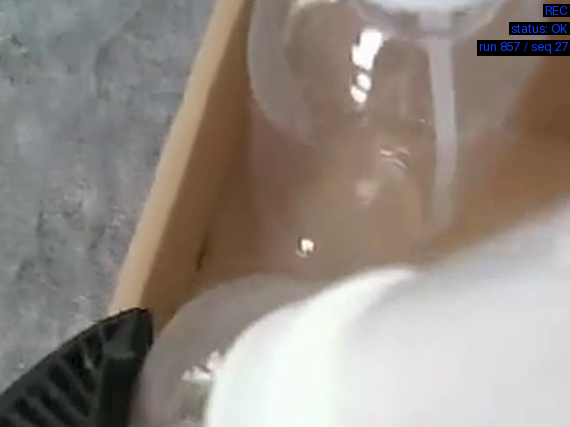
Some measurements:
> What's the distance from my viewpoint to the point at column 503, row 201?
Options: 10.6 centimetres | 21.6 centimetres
21.6 centimetres
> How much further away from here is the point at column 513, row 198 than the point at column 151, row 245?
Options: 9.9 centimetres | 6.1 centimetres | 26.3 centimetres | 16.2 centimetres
6.1 centimetres
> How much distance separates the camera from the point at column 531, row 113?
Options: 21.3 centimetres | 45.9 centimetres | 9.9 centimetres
21.3 centimetres
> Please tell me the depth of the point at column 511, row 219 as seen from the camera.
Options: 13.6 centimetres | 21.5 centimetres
21.5 centimetres
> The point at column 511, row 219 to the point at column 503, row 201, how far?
0.5 centimetres
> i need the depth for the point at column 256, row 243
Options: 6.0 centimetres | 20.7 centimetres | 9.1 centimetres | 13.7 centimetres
20.7 centimetres
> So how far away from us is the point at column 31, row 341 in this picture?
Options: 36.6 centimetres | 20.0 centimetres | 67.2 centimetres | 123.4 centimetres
20.0 centimetres
